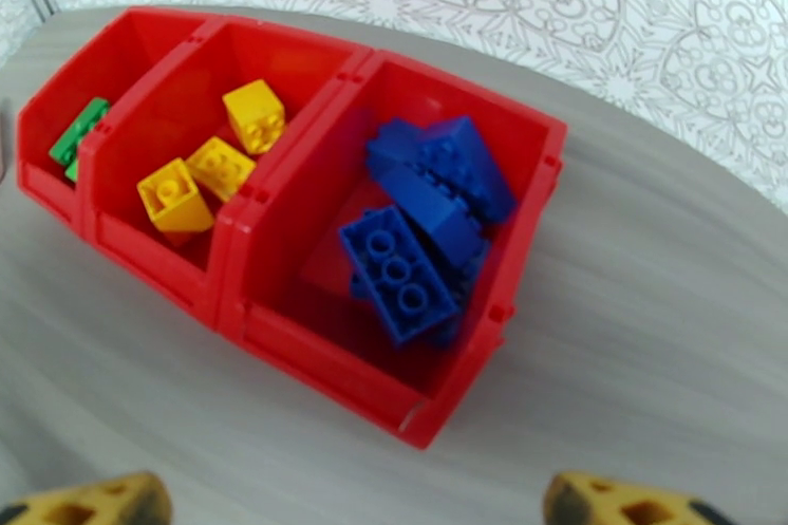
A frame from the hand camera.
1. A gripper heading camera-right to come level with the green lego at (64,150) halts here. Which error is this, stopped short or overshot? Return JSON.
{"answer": "overshot"}
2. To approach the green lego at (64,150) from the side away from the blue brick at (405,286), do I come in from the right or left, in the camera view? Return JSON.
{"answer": "left"}
